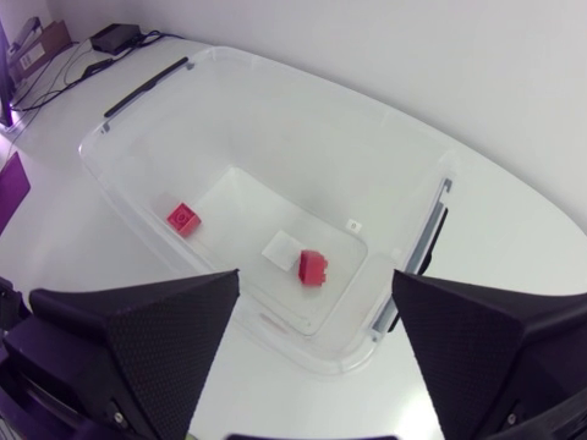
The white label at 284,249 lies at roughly 33.5 cm from the camera.
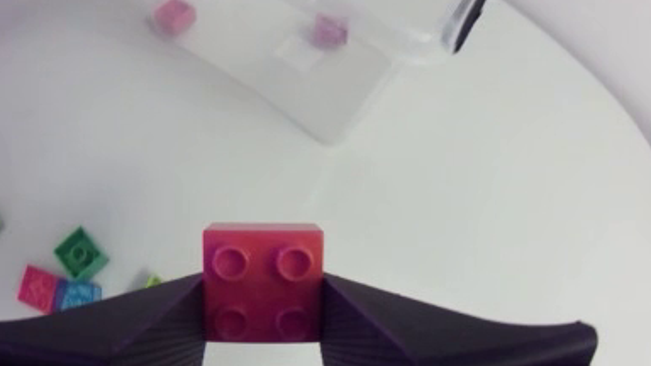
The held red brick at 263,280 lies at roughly 9.4 cm from the camera.
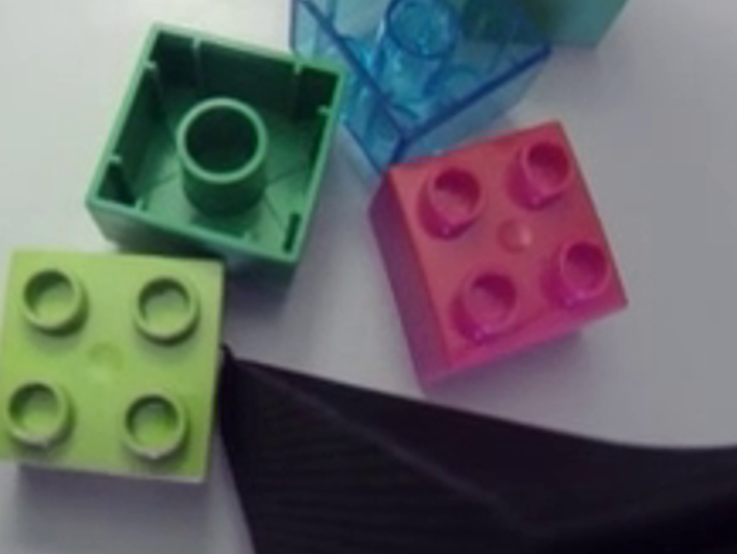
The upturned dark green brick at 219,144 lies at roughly 11.7 cm from the camera.
